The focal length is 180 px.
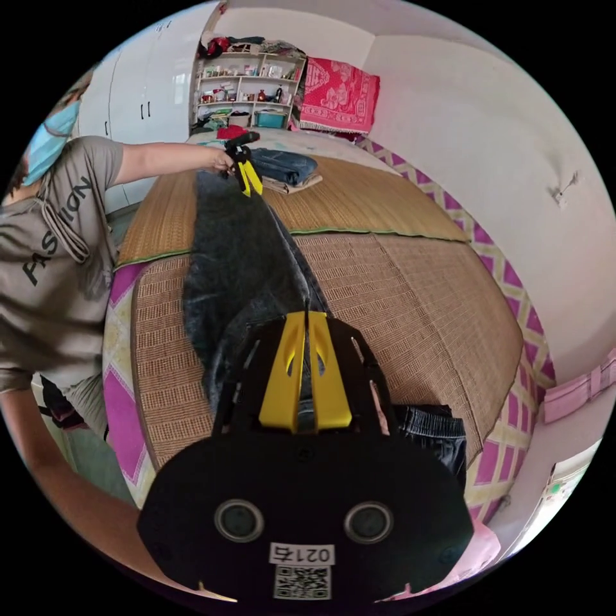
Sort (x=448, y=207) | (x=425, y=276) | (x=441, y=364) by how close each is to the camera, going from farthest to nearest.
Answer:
(x=448, y=207), (x=425, y=276), (x=441, y=364)

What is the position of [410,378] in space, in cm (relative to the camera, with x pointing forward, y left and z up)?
(55.9, -34.7, -22.0)

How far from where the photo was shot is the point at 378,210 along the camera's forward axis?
105.4 centimetres

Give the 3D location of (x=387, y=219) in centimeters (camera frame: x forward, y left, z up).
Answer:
(101.8, -48.5, 61.1)

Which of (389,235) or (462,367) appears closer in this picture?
(462,367)

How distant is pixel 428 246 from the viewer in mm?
1023

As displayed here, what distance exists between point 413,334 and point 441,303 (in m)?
0.314

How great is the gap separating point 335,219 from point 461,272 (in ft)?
3.178

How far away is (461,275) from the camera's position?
0.993 metres

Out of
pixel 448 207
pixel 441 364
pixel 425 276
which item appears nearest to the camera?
pixel 441 364

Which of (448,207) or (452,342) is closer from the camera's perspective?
(452,342)

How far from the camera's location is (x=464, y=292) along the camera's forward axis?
0.911m

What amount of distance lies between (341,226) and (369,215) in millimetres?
286

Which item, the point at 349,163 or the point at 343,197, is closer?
the point at 343,197

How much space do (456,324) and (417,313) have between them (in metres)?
0.286

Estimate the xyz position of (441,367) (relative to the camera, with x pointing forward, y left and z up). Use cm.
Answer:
(61.1, -52.8, -21.2)

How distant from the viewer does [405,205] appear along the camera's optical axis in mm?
1234

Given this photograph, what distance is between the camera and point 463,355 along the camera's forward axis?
67.2 cm

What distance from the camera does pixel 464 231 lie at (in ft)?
4.499

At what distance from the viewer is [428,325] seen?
700mm

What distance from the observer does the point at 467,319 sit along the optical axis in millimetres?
796

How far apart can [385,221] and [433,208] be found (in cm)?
101.7

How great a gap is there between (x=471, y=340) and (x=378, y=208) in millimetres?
994
